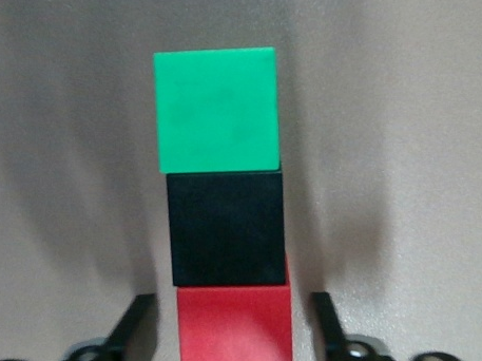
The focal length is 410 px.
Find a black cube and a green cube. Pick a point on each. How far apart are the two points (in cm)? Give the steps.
Black cube: pixel (227, 227), depth ≈ 11.4 cm
Green cube: pixel (216, 110), depth ≈ 11.0 cm
Gap in the image plane ≈ 3.2 cm
Depth gap = 11.4 - 11.0 = 0.4 cm
Distance = √(gap in the image plane² + depth gap²) = √(3.2² + 0.4²) = 3.2 cm
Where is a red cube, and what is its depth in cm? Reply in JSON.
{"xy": [235, 339], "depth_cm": 11.7}
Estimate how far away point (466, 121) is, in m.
0.15
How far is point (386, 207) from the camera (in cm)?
15.0
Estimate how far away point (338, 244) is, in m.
0.15
